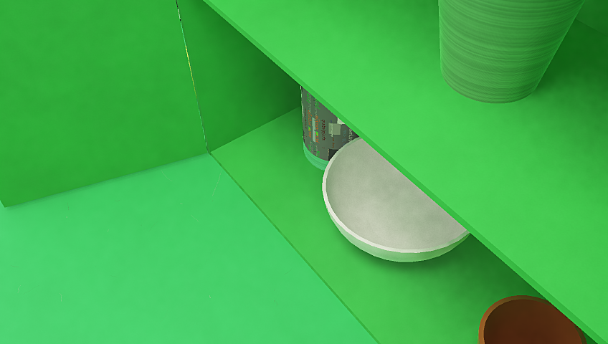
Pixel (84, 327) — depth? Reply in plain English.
The distance between the lens and pixel (84, 327) is 49.8cm.
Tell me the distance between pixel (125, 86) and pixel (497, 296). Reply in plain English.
The segment joining pixel (125, 86) and pixel (497, 296) has a length of 35.4cm.
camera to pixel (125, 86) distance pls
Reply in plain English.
The range from the camera to pixel (125, 86) is 53.1cm.
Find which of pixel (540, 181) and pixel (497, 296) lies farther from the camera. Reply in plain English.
Of pixel (540, 181) and pixel (497, 296), the one farther from the camera is pixel (497, 296).
